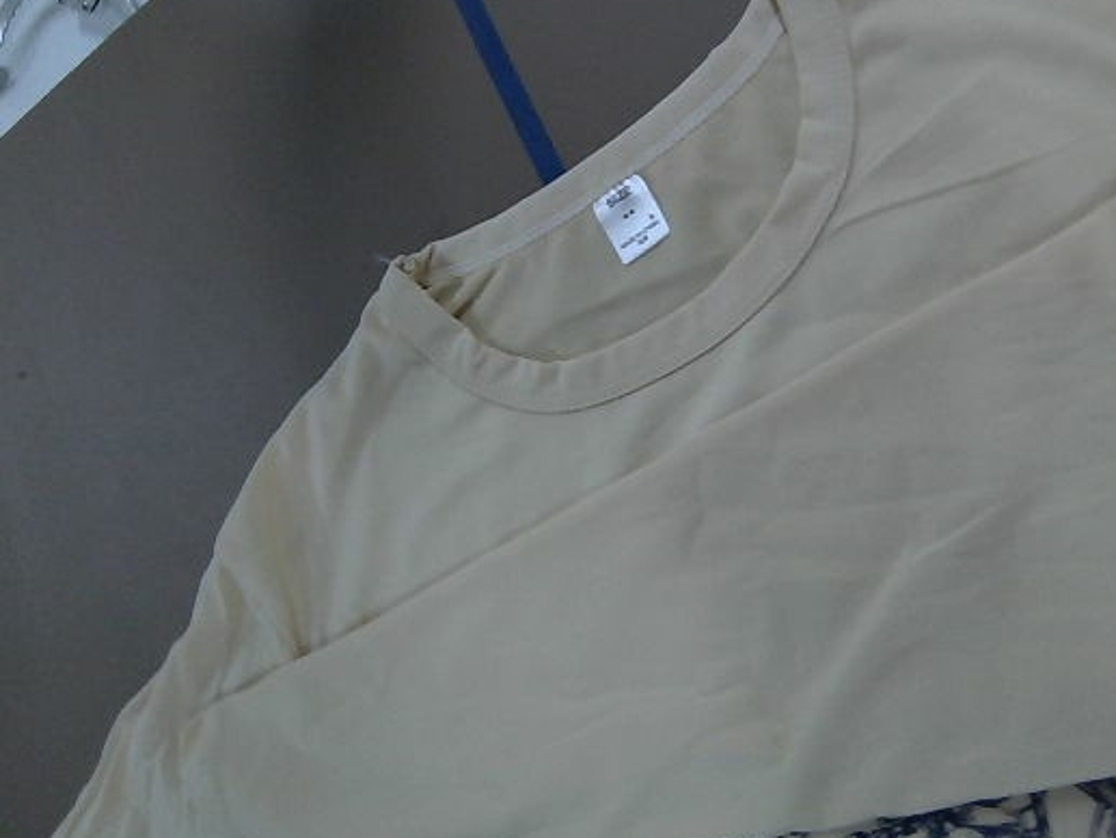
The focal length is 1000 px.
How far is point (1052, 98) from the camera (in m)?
0.293
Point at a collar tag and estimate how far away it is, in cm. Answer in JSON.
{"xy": [635, 221], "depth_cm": 34.3}
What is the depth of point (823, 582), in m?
0.304
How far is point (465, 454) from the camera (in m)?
0.361
